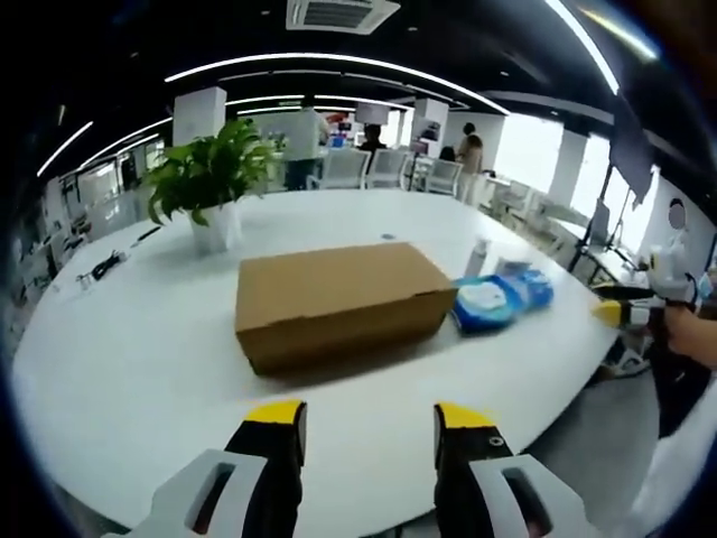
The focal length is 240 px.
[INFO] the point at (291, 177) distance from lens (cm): 253.7
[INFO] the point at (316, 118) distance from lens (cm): 210.1
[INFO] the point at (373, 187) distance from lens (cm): 262.7
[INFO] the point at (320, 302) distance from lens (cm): 27.6
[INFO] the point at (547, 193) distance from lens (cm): 361.5
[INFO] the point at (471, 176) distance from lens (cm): 312.0
